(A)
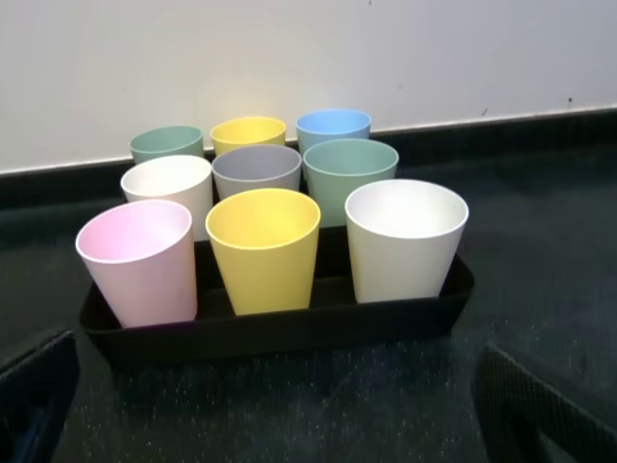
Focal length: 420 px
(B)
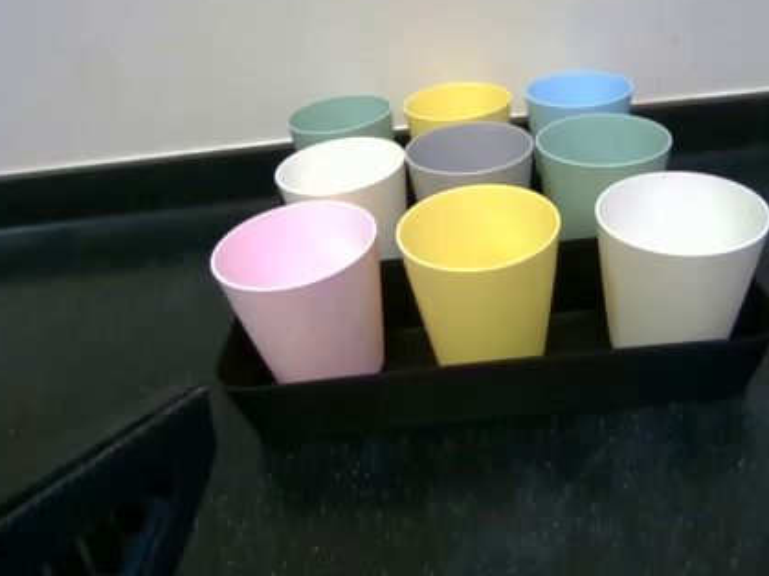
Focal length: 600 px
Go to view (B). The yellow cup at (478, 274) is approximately 63 millimetres in width.
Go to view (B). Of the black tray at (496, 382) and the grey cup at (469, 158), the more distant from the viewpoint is the grey cup.
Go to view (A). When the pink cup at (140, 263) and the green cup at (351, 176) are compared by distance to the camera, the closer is the pink cup.
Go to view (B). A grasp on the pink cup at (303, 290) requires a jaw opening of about 68 millimetres.
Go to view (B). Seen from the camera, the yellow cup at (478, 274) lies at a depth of 241 millimetres.
